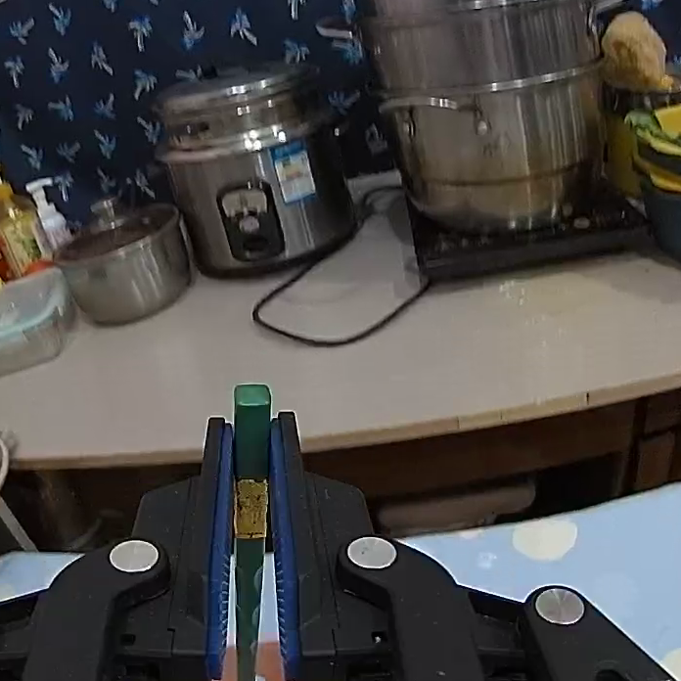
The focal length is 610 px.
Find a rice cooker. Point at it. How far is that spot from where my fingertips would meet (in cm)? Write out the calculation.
Where the fingertips would meet: at (258, 454), depth ≈ 12.9 cm
Rice cooker: at (251, 158), depth ≈ 73.4 cm
Ahead = object depth - fingertip depth = 73.4 - 12.9 = 60.5 cm
Right of the fingertips ≈ -0.3 cm
Down from the fingertips ≈ -19.5 cm
Straight-line distance = √(ahead² + right² + down²) = √(60.5² + (-0.3)² + (-19.5)²) = 63.6 cm
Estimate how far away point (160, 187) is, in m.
1.116
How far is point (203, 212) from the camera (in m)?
0.785
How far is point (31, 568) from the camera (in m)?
0.488
